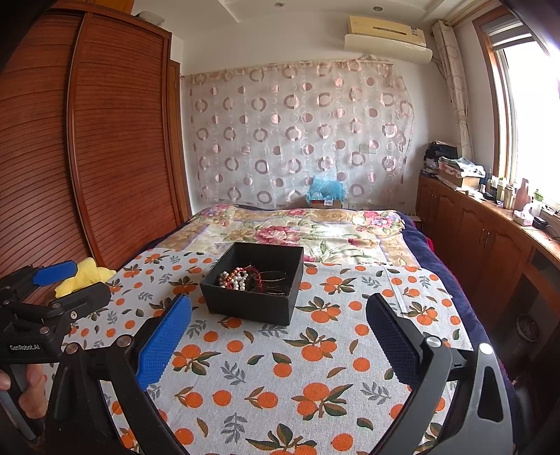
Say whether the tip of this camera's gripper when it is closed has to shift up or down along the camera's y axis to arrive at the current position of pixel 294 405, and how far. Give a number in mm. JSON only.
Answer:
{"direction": "down", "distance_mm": 140}

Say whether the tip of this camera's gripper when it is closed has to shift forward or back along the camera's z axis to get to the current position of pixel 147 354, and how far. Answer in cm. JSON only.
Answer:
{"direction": "back", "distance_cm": 6.7}

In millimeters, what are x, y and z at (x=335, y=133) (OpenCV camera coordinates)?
(537, -975, 1839)

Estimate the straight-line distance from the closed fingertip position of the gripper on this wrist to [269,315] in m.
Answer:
0.162

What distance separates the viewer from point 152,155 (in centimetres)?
105.1

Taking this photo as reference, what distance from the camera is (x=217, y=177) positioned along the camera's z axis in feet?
7.233

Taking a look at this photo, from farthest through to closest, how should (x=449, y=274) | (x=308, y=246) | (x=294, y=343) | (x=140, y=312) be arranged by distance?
(x=308, y=246)
(x=449, y=274)
(x=140, y=312)
(x=294, y=343)

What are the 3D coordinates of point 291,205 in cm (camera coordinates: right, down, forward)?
(12.4, -31.7, 220.9)

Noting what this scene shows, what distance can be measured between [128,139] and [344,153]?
1805 mm

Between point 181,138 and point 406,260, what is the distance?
92.93 inches

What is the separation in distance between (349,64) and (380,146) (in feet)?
2.909

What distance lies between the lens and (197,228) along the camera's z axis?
1.234 m

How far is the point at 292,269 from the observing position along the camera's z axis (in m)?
0.365

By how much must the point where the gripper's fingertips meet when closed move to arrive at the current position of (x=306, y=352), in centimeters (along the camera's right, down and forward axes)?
(3.2, 10.8, 10.8)

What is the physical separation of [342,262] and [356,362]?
2.357 ft

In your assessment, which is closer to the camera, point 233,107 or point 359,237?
point 359,237

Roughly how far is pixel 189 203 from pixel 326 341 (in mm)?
2417

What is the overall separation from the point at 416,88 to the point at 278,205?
1.956 m

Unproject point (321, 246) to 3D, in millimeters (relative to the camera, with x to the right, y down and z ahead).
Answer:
(212, 50, 1056)

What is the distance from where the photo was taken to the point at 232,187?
222.4cm

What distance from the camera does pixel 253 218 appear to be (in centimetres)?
144.3

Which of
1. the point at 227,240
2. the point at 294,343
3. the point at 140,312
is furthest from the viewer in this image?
the point at 227,240

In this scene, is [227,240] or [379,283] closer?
[379,283]

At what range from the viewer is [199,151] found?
82.72 inches

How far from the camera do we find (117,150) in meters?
0.780

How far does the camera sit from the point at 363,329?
260mm

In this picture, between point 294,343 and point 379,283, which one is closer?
point 294,343
